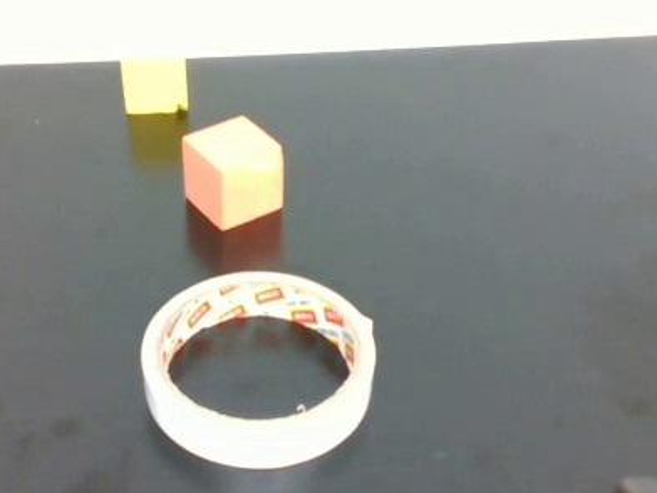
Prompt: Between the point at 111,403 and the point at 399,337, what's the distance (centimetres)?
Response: That's roughly 12.6 cm.

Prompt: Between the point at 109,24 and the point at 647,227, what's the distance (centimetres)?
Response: That's roughly 33.7 cm.

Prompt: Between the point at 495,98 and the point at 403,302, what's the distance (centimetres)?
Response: That's roughly 19.0 cm.

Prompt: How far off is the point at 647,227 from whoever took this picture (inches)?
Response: It's roughly 20.2 in from the lens.

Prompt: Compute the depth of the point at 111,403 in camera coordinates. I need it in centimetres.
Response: It's roughly 40.0 cm from the lens.

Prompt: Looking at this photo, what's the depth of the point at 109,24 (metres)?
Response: That's 0.626 m.

